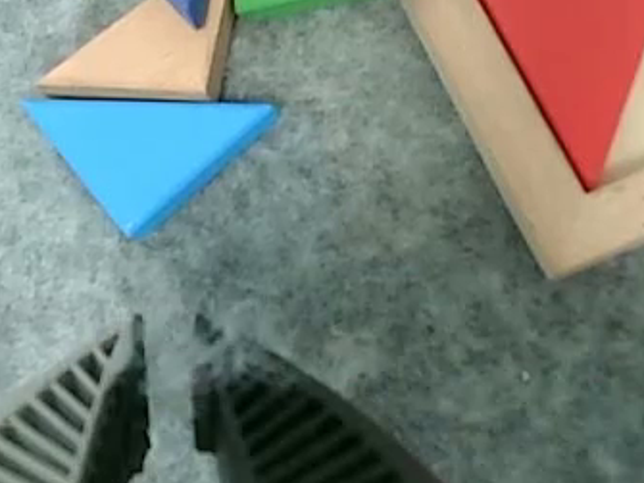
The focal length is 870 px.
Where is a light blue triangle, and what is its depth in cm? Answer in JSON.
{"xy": [148, 154], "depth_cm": 15.7}
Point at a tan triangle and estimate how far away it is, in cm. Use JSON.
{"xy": [156, 49], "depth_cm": 16.1}
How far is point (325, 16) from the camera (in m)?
0.164
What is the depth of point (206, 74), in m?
0.157
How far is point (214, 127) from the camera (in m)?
0.155
